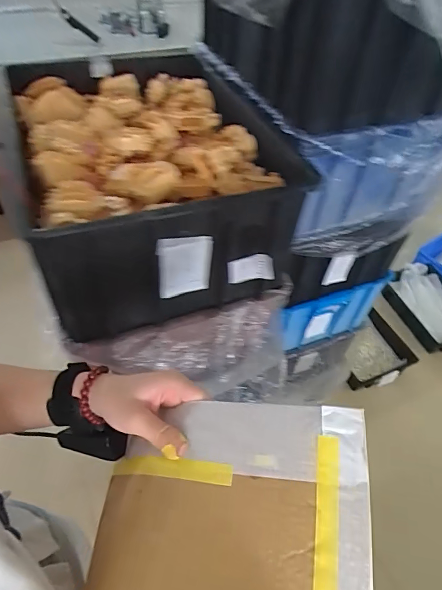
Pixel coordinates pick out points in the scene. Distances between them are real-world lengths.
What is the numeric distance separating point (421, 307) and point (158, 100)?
5.050 feet

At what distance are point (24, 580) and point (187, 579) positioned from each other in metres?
0.115

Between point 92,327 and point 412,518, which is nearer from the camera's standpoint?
point 92,327

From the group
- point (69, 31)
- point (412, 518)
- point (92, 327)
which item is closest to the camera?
point (92, 327)

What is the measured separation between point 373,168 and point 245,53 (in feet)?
1.029

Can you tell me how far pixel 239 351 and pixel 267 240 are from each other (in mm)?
206

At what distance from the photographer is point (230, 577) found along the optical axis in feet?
0.880

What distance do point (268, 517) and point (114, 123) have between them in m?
0.622

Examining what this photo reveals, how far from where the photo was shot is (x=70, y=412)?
0.363 m

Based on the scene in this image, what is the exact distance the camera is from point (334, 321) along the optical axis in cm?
111.1

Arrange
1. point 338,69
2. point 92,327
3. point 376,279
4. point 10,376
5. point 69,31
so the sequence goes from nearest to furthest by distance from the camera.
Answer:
point 10,376, point 92,327, point 338,69, point 376,279, point 69,31

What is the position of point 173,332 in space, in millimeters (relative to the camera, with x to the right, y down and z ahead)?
(-78, 61, 635)

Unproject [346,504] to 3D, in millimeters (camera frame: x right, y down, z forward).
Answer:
(84, 141, 262)

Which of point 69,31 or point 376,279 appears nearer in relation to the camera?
point 376,279

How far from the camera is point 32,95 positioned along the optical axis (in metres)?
0.682

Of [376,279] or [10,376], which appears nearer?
[10,376]

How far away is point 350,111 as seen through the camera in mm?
790

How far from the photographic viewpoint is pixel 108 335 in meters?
0.631

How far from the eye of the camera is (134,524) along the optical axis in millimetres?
317

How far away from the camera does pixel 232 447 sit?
0.303 m

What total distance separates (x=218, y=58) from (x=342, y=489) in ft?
2.612

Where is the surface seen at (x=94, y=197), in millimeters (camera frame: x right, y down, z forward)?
(-167, -128, 521)

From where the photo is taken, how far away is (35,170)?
563 millimetres
